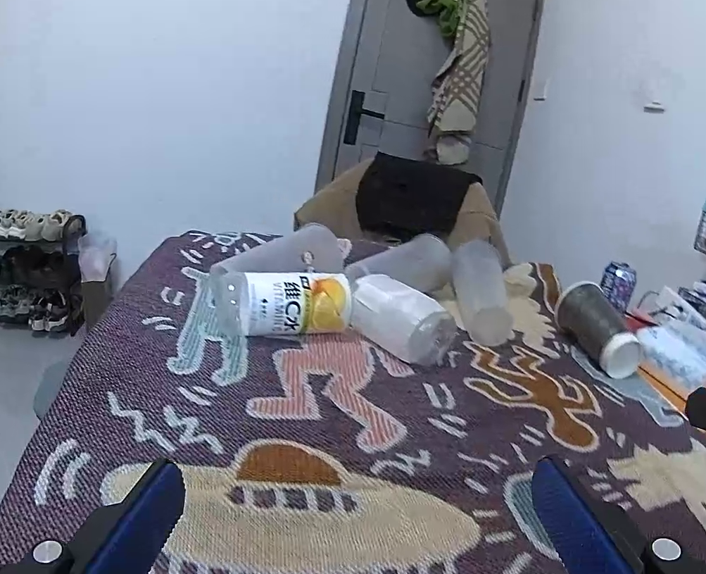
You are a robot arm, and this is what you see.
**Give me the direct distance from the surface at x=30, y=567 to the surface at x=523, y=106. I need it in centimeters.**
216.5 centimetres

**Does the surface at x=30, y=567 appear deeper in the image than the surface at x=436, y=77? (Y/N)**
N

**Would you say the surface at x=626, y=427 is behind the surface at x=240, y=33, depth-wise, from the camera's view? (Y/N)**
N

**The surface at x=626, y=427 is how far from the surface at x=240, y=33? I need it in centimeters.**
182.1 centimetres

**How far do you reckon the surface at x=484, y=550 is from the surface at x=386, y=439? I need it in centimeters.**
11.4 centimetres

**How far off is the surface at x=523, y=106 from whoever took this picture? I need it in centimeters.**
181.4 centimetres

